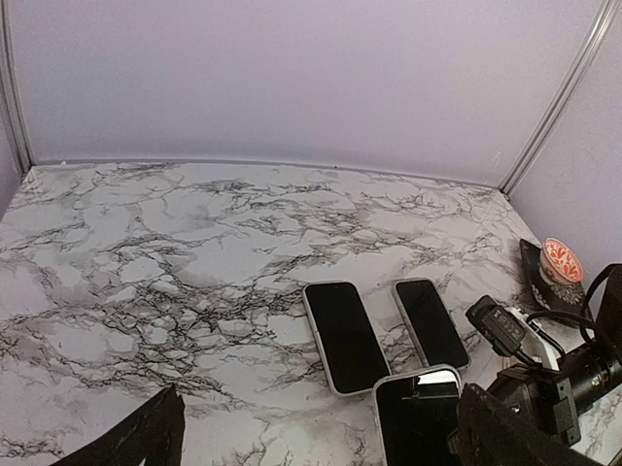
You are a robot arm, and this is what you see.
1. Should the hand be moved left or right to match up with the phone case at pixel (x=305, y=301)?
Left
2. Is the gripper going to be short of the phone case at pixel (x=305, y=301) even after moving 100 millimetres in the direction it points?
Yes
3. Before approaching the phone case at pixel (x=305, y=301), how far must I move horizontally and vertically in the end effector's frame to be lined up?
Left by 16 millimetres, down by 150 millimetres
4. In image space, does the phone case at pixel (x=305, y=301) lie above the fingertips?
Yes
